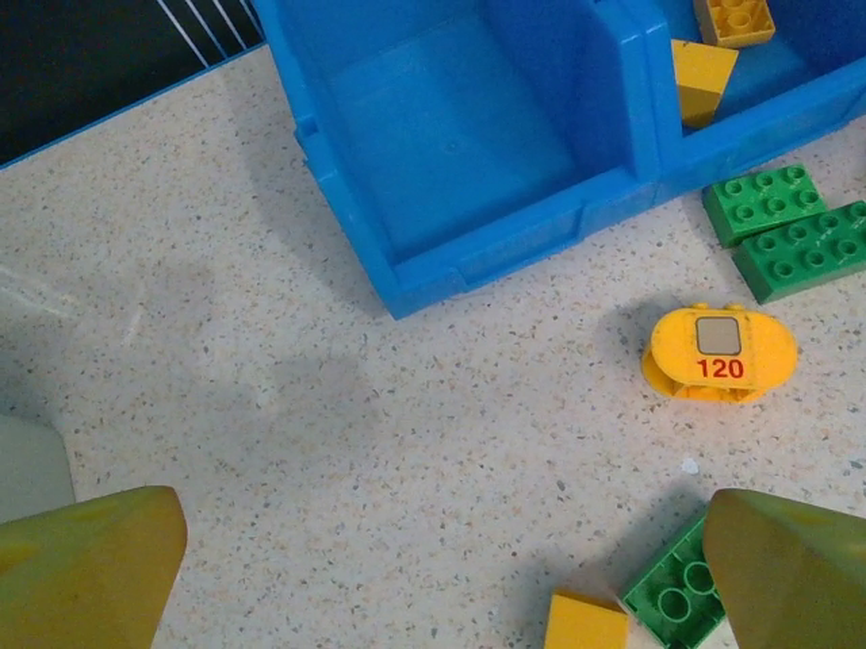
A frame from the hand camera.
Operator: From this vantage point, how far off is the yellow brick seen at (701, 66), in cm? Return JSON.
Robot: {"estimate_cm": 29.8}
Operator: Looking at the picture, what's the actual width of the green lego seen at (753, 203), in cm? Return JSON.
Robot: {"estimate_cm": 3.0}
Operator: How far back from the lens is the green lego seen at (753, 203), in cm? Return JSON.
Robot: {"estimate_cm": 28.1}
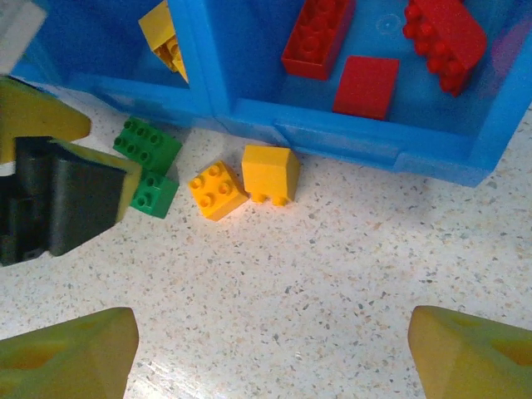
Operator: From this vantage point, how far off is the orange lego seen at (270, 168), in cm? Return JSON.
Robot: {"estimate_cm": 21.0}
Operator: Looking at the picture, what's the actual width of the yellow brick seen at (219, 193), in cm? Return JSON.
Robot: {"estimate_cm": 3.2}
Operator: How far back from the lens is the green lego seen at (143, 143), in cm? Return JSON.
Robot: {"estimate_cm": 26.4}
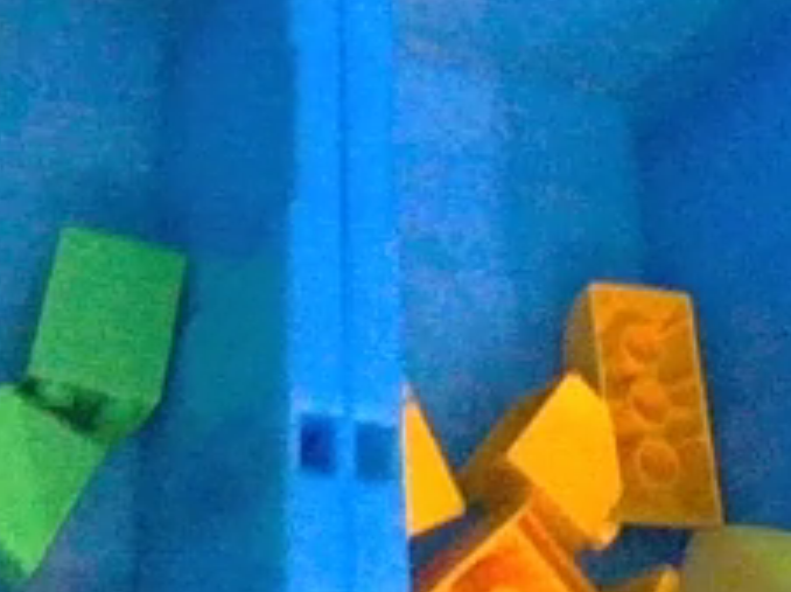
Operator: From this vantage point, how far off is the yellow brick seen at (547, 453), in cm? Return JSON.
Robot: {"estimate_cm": 33.7}
